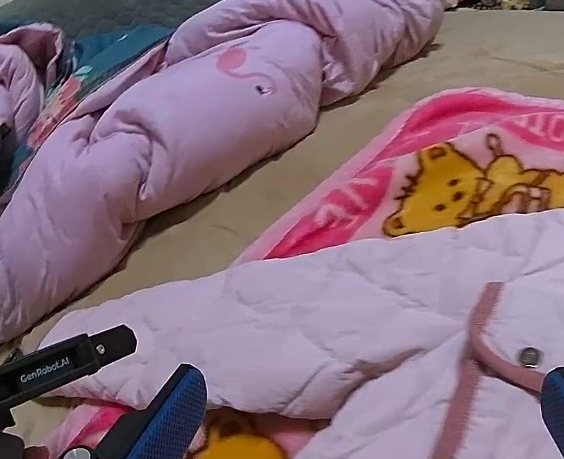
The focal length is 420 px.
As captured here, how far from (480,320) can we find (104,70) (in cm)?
73.3

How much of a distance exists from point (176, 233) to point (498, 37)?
0.98 m

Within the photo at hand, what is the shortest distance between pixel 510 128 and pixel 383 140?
7.55 inches

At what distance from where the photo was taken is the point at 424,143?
21.22 inches

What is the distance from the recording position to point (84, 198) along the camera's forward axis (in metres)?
0.53

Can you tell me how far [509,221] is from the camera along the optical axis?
0.33 metres

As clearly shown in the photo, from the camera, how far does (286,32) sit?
28.07 inches

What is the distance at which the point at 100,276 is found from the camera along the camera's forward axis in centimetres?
59.8

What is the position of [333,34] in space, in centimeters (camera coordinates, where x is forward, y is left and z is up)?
(73.8, -8.4, 37.7)

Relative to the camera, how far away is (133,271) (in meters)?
0.59

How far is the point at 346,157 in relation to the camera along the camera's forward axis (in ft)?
2.05

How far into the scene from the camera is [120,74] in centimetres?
70.9

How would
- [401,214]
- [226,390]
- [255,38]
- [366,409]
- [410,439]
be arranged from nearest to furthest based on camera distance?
1. [410,439]
2. [366,409]
3. [226,390]
4. [401,214]
5. [255,38]

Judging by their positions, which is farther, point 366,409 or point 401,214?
point 401,214

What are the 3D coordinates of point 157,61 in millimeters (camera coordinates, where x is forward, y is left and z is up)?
(821, 281, 356)

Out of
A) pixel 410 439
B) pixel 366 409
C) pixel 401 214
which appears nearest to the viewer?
pixel 410 439

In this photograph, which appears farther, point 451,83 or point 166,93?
point 451,83

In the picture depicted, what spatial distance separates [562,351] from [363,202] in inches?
12.34

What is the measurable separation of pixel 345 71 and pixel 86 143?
1.639ft

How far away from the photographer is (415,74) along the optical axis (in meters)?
0.87

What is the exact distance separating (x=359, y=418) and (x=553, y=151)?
0.40 meters

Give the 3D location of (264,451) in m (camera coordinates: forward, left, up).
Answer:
(0.276, 0.020, -0.162)

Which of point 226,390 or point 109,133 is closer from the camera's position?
point 226,390
